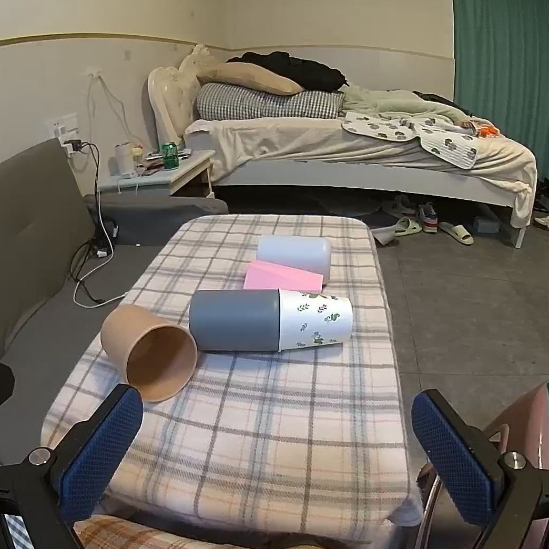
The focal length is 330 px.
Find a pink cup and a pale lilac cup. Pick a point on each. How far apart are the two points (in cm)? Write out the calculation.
Pink cup: pixel (283, 277), depth ≈ 40.1 cm
Pale lilac cup: pixel (293, 252), depth ≈ 44.7 cm
Offset in the image plane ≈ 4.0 cm
Depth offset = 44.7 - 40.1 = 4.6 cm
Total distance = √(offset in the image plane² + depth offset²) = √(4.0² + 4.6²) = 6.1 cm
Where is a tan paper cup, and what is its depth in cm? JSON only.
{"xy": [149, 352], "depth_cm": 37.8}
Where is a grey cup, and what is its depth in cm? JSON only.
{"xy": [234, 319], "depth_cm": 34.3}
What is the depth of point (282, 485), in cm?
24.8
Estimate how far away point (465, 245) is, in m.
1.585
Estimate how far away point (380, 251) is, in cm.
154.8
